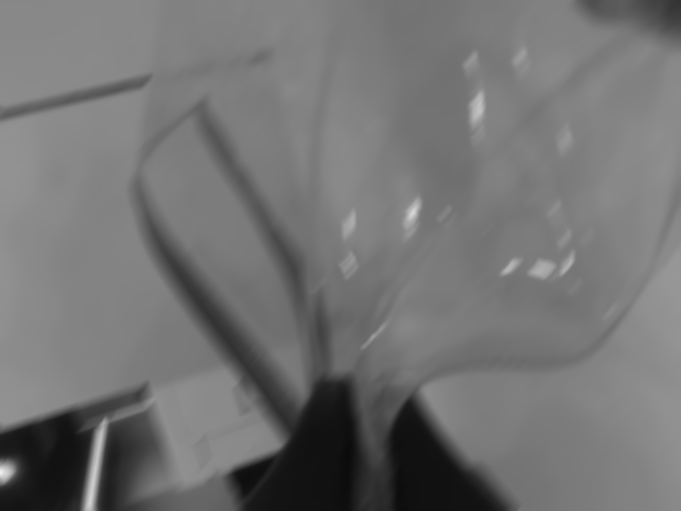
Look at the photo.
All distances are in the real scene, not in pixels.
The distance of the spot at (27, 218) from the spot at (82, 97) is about 3 in.
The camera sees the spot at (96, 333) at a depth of 12 in.
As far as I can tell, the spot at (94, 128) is 11 in from the camera.
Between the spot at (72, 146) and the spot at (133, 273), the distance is 3 in.
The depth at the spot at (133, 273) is 12 in.
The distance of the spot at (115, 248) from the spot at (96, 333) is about 2 in.
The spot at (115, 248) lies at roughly 12 in from the camera.
